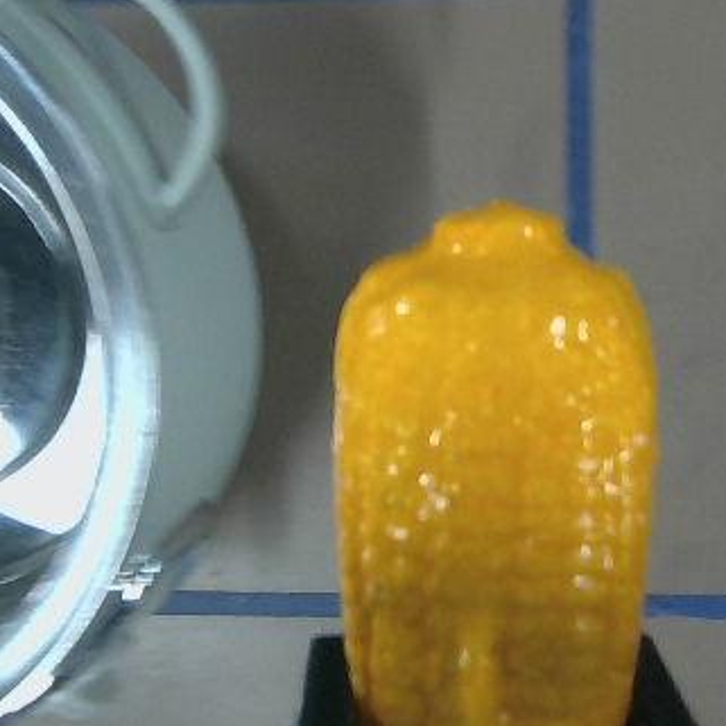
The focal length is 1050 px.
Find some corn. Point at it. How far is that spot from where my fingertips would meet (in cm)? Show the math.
Where the fingertips would meet: at (482, 704), depth ≈ 16.0 cm
Corn: at (496, 365), depth ≈ 13.9 cm
Ahead = object depth − fingertip depth = 13.9 − 16.0 = -2.1 cm
Right of the fingertips ≈ 0.0 cm
Down from the fingertips ≈ -5.3 cm
Total distance = √(ahead² + right² + down²) = √((-2.1)² + 0.0² + (-5.3)²) = 5.7 cm
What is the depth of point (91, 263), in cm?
27.1
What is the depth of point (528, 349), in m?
0.139
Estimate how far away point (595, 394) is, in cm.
13.9
